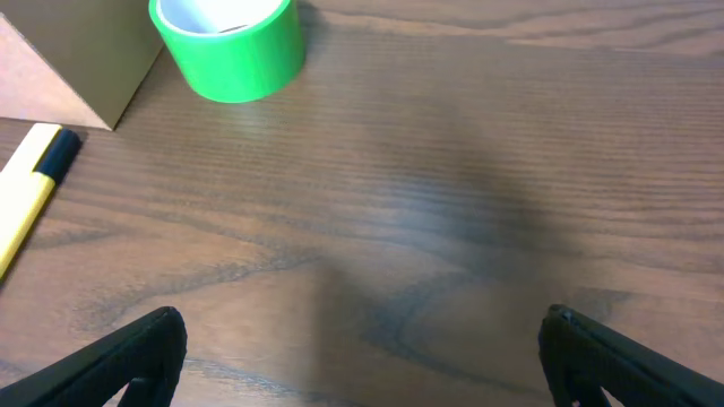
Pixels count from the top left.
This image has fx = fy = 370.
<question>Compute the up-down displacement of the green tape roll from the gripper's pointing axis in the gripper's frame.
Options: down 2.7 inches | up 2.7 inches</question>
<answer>up 2.7 inches</answer>
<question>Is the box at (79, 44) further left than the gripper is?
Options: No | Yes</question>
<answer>Yes</answer>
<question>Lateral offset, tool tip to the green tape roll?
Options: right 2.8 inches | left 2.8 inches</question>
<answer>left 2.8 inches</answer>
